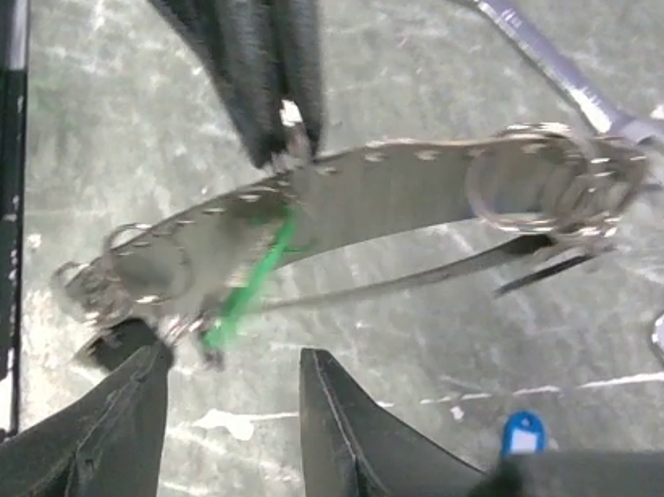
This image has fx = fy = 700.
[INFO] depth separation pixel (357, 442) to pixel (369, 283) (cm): 35
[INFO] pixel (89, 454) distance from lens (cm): 9
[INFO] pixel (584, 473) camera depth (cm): 3
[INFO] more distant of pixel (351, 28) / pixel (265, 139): pixel (351, 28)
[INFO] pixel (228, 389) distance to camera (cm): 41
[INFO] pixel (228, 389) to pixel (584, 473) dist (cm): 39
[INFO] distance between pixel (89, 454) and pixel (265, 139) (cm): 6
